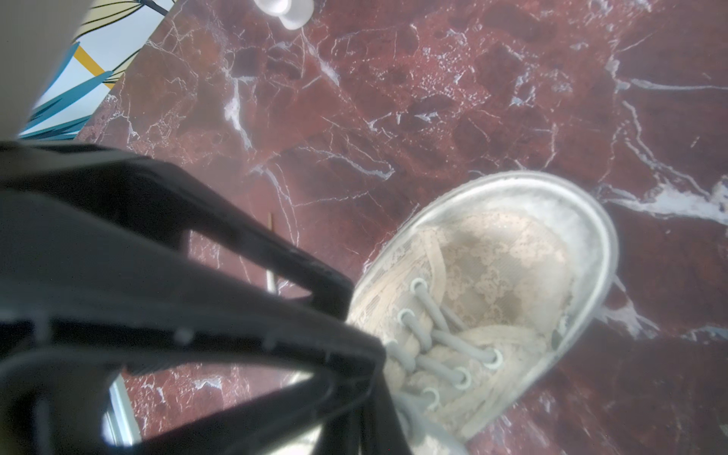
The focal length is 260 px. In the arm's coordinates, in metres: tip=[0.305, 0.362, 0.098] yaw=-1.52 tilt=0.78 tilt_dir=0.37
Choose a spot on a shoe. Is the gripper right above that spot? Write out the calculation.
Shoe: pixel (481, 291)
Spot straight below the gripper: (359, 369)
Gap right in the image ~ 0.050 m
Gap up in the image ~ 0.027 m
Image right, in the arm's axes = (cos(yaw), sin(yaw)) = (cos(-1.52), sin(-1.52)) = (0.051, -0.999)
Image up, in the arm's axes = (-sin(yaw), cos(yaw)) = (0.999, 0.051)
Move = gap right * image right + gap up * image up = 0.050 * (0.051, -0.999) + 0.027 * (0.999, 0.051) = (0.030, -0.049) m
Goal = tip + move = (0.305, 0.362) + (0.030, -0.049) = (0.335, 0.313) m
Distance to move = sqrt(0.030**2 + (-0.049)**2) = 0.057 m
Lined up (within 0.02 m)? 0.057 >= 0.02, so no
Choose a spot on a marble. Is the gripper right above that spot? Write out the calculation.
Marble: pixel (332, 122)
Spot straight below the gripper: (359, 369)
Gap right in the image ~ -0.051 m
Gap up in the image ~ 0.164 m
Image right, in the arm's axes = (cos(yaw), sin(yaw)) = (cos(-1.52), sin(-1.52)) = (0.051, -0.999)
Image up, in the arm's axes = (-sin(yaw), cos(yaw)) = (0.999, 0.051)
Move = gap right * image right + gap up * image up = -0.051 * (0.051, -0.999) + 0.164 * (0.999, 0.051) = (0.161, 0.059) m
Goal = tip + move = (0.305, 0.362) + (0.161, 0.059) = (0.466, 0.421) m
Distance to move = sqrt(0.161**2 + 0.059**2) = 0.171 m
Lined up (within 0.02 m)? 0.171 >= 0.02, so no
